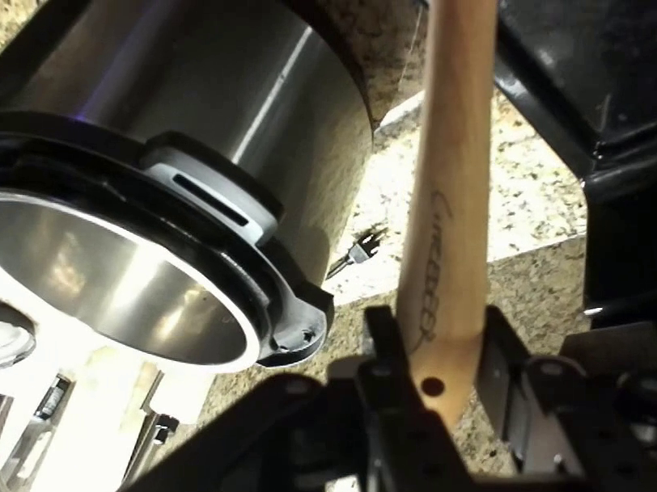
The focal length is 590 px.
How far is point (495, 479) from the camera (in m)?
0.10
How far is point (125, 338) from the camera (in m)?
0.46
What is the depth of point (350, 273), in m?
0.67
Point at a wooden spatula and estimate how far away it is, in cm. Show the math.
Pixel: (452, 194)
Endpoints: (410, 208), (488, 217)
Size in pixels = sqrt((488 - 410)^2 + (217 - 208)^2) = 79 px
Actual size ≈ 2.1 cm
Distance = focal length * actual size / size in pixels = 590 * 2.1 / 79 = 15.7 cm
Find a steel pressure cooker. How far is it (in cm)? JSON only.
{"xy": [263, 88], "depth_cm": 33.7}
